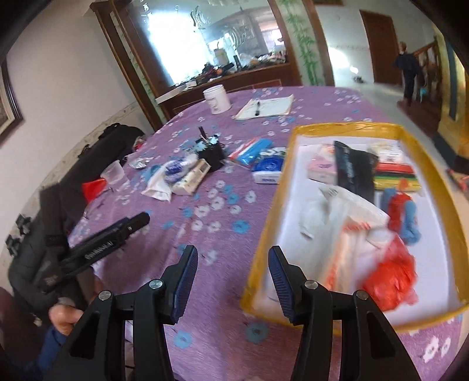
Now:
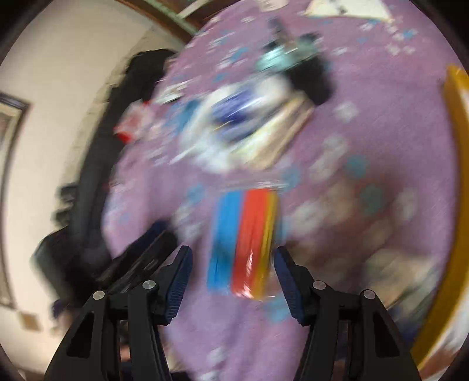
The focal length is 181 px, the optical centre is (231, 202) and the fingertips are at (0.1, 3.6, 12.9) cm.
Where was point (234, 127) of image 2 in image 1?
[174, 174]
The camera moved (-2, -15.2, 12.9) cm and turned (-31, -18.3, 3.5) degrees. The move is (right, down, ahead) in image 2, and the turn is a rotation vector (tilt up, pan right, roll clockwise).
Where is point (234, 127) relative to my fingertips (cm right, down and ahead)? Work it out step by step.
Same point in image 1: (174, 174)
Lens distortion: small
Without the rotation = (174, 174) rotated by (31, 18.3, -3.5) degrees = (223, 59)
Parallax in y = 59 − 127 = -68 px
Pixels from centre = 59 − 202 = -143 px
Depth = (focal length × move down − pixels from centre × move ahead) ÷ parallax = (181 × (-15.2) − (-143) × 12.9) ÷ (-68) = (-2751.2 − (-1844.7)) ÷ (-68) = -906.5 ÷ (-68) = 13.3 cm
Right of the camera ≈ 0.2 cm
Down from the camera ≈ -5.9 cm
Offset = (right, down, depth) − fingertips = (0.2, -5.9, 13.3) − (0.1, 3.6, 12.9) = (0.1, -9.5, 0.4) cm
Between the fingers? no
